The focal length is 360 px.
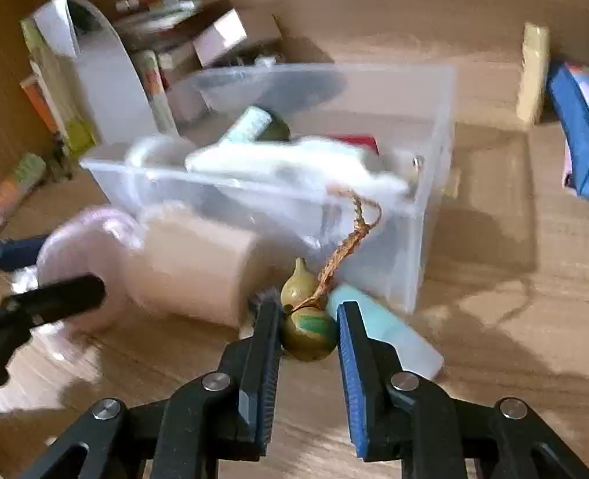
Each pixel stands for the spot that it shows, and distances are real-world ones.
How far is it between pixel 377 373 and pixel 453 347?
0.11 metres

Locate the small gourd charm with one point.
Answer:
(308, 323)

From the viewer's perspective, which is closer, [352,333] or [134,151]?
[352,333]

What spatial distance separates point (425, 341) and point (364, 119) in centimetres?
19.9

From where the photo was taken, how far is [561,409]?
0.13m

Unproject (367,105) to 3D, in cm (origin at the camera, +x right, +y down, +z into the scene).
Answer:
(6.0, -11.1, 27.9)

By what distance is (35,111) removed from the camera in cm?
40.9

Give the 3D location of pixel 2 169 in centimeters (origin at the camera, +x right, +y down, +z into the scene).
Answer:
(-42.1, -9.5, 38.1)

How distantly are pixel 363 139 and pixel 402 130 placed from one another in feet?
0.11

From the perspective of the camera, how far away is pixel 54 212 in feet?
1.14

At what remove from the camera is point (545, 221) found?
207 millimetres

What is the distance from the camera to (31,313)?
0.402 feet

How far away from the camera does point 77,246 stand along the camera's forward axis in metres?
0.17

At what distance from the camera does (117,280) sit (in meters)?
0.18

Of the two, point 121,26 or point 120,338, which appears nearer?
point 120,338

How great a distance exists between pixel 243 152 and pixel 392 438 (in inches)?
5.52

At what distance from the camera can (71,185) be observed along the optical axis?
38.1 centimetres

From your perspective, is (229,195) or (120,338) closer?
(229,195)
